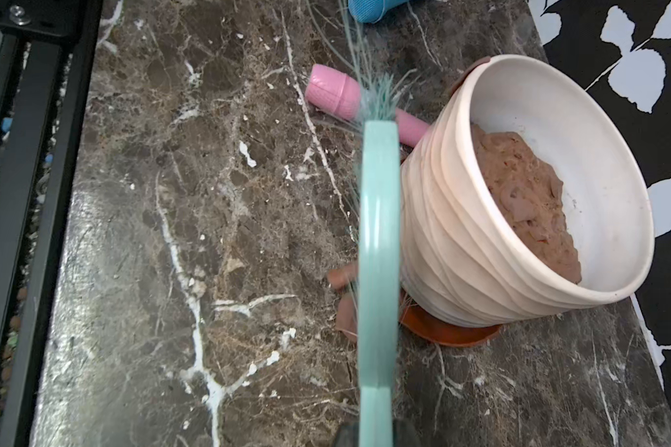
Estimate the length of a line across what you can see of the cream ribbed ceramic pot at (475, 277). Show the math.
Actual span ≈ 19.0 cm
Opposite edges: (493, 58), (538, 316)
Span in the image = sqrt((538 - 493)^2 + (316 - 58)^2) = 262 px
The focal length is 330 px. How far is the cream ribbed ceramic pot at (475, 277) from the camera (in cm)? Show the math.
Distance from the camera = focal length * actual span / span in the image = 330 * 19.0 / 262 = 23.9 cm
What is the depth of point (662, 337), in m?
0.512
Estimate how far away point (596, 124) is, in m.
0.311
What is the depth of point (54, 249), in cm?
25.9
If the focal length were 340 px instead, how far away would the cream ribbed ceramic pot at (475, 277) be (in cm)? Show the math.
Distance from the camera = focal length * actual span / span in the image = 340 * 19.0 / 262 = 24.7 cm
